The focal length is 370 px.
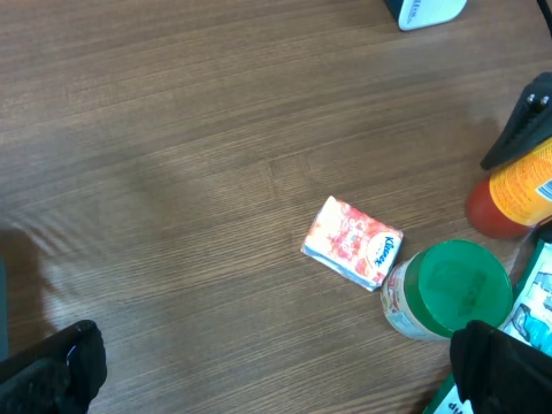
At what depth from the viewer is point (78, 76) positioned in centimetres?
39.3

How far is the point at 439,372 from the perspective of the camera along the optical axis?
1.000 feet

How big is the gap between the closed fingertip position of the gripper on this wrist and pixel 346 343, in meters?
0.236

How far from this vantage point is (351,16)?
441 mm

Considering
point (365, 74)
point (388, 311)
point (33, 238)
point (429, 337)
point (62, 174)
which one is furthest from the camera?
point (365, 74)

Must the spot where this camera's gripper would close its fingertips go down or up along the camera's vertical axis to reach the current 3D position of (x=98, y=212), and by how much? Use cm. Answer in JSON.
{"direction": "up", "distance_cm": 2.9}

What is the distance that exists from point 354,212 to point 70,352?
0.270 meters

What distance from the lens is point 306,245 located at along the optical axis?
313 mm

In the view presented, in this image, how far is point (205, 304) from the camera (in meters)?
0.316

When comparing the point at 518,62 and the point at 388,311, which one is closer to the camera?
the point at 388,311

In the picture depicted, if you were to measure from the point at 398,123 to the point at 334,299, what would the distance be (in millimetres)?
198

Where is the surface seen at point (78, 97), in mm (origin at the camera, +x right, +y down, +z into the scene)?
(-202, -112, 384)

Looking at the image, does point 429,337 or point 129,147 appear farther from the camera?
point 129,147

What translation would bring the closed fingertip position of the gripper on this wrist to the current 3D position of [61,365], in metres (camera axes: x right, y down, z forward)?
(-0.046, -0.001, -0.016)

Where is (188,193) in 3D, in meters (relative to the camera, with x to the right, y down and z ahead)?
(-0.082, -0.012, 0.351)

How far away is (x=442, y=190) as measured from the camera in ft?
1.197

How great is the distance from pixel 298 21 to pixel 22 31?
1.004ft

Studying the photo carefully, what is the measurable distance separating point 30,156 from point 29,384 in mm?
354

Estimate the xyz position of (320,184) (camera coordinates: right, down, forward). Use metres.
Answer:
(0.043, -0.022, 0.361)

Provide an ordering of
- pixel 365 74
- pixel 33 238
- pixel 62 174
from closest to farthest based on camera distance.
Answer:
pixel 33 238 → pixel 62 174 → pixel 365 74

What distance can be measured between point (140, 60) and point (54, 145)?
127mm

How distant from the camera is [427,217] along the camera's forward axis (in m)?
0.353

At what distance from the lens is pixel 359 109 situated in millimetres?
394

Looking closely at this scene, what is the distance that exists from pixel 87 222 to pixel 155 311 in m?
0.103

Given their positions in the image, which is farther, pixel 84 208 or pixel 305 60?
pixel 305 60

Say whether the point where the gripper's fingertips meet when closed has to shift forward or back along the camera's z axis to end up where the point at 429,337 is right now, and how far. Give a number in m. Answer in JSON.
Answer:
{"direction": "forward", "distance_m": 0.167}

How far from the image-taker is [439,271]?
9.83 inches
